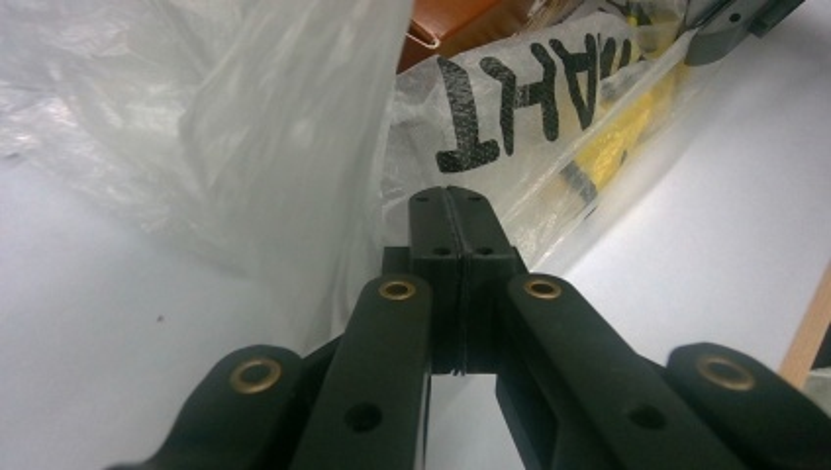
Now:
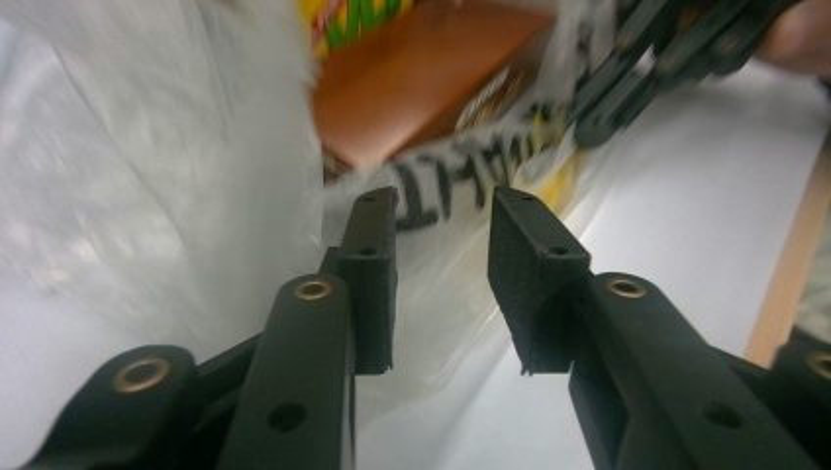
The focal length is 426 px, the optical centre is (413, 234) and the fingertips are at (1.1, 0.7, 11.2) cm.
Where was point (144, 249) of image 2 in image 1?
[135, 119]
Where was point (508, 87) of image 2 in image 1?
out of view
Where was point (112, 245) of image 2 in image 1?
[96, 111]
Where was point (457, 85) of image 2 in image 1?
out of view
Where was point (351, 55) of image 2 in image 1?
out of view
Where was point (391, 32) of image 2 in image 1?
out of view
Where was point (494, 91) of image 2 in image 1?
out of view
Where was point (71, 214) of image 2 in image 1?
[41, 64]
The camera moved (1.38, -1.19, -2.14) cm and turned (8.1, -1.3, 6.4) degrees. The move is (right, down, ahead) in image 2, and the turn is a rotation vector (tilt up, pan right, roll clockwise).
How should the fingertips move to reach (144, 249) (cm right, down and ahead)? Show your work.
Match in image 1: (135, 119)
Lens distortion: small
With the camera's turn undone = (135, 119) rotated by (-8.1, 1.3, -6.4) degrees = (147, 212)
Parallax in y = 212 - 249 = -37 px
Pixels from centre = 212 - 234 = -22 px
Depth = (focal length × move down - pixels from centre × move ahead) / parallax = (426 × (-1.19) - (-22) × (-2.14)) / (-37) = (-506.94 - 47.08) / (-37) = -554.02 / (-37) = 15.0 cm
Right of the camera = (x - centre x) × depth / focal length = (144 - 413) × 15.0 / 426 = -9.5 cm
Down from the camera = (y - centre y) × depth / focal length = (249 - 234) × 15.0 / 426 = 0.5 cm
From the fingertips = (right, down, depth) - fingertips = (-9.5, 0.5, 15.0) - (1.1, 0.7, 11.2) = (-10.6, -0.2, 3.8) cm
Between the fingers? no
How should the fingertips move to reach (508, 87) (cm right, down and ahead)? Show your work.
Match in image 1: out of view, so can't triangulate
Estimated depth ≈ 19.4 cm
Right of the camera = (x - centre x) × depth / focal length = (508 - 413) × 19.4 / 426 = 4.3 cm
Down from the camera = (y - centre y) × depth / focal length = (87 - 234) × 19.4 / 426 = -6.7 cm
From the fingertips = (right, down, depth) - fingertips = (4.3, -6.7, 19.4) - (1.1, 0.7, 11.2) = (3.2, -7.4, 8.2) cm
Between the fingers? no
